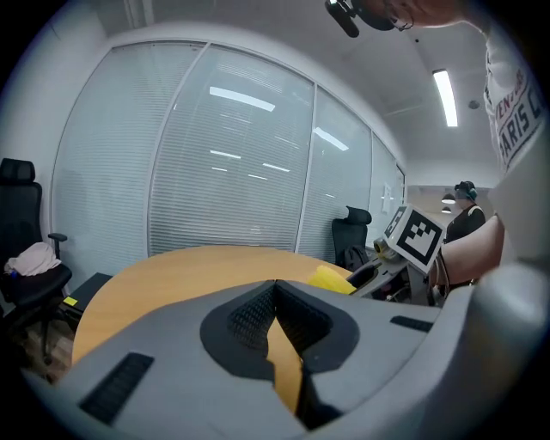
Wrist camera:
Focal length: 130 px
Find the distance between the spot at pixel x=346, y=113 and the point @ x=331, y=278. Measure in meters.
Best guess: 1.831m.
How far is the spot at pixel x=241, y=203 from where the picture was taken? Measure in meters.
I'd estimate 0.831m.
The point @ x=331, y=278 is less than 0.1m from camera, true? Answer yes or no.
no
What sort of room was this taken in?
It looks like an office or meeting room with glass partition walls.
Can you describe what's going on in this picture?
A fisheye view looks past dark gripper fingers toward a curved wooden table in an office-like room with glass partitions and blinds. Black office chairs stand around the table, and a device with a black-and-white square marker is on the right. A person in a white top leans in close at the right edge, and someone in dark clothing is farther back.
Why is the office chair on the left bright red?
The chair on the left isn't red; it's black.
